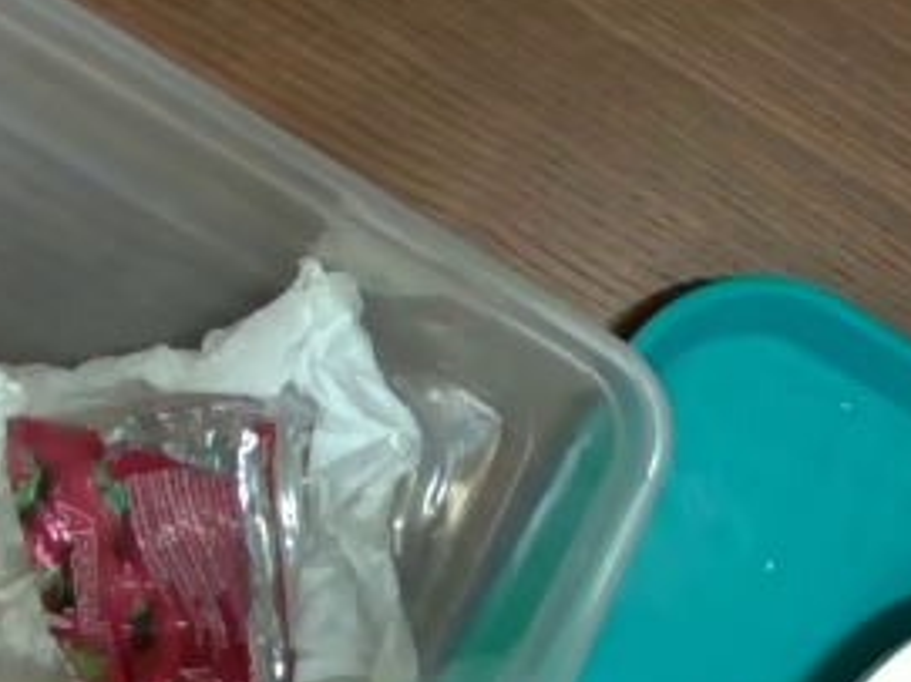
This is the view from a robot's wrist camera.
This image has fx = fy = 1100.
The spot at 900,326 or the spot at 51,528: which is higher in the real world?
the spot at 51,528

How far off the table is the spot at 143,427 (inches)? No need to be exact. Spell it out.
two inches

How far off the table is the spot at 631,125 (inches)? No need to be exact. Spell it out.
zero inches

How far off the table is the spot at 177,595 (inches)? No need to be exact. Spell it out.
two inches

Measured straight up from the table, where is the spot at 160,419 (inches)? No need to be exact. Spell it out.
two inches

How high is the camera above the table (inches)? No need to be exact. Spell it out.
twelve inches

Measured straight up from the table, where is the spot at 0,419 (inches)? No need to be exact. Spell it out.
two inches

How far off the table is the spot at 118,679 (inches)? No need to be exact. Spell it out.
two inches

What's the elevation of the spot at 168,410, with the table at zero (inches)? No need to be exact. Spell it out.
two inches

